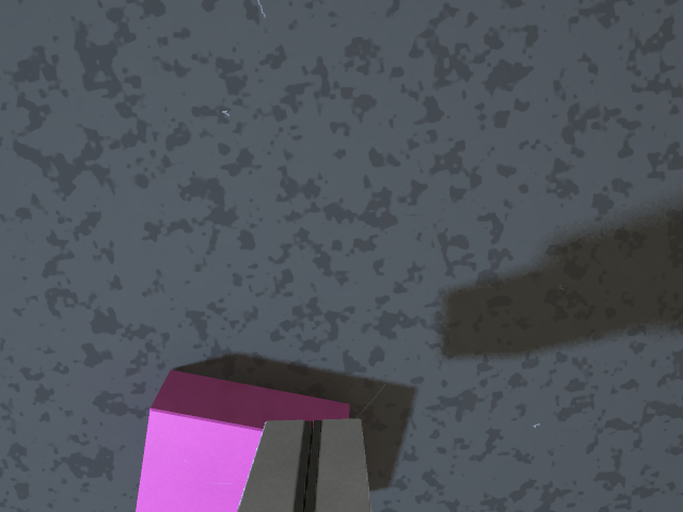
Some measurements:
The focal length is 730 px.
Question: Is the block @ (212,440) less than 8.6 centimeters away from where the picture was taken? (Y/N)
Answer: N

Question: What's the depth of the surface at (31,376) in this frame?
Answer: About 21.0 centimeters

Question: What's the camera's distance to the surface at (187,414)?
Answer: About 18.9 centimeters

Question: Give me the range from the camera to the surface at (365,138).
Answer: About 18.4 centimeters

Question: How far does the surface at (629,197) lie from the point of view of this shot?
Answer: About 18.7 centimeters

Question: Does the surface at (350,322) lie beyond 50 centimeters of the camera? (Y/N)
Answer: N

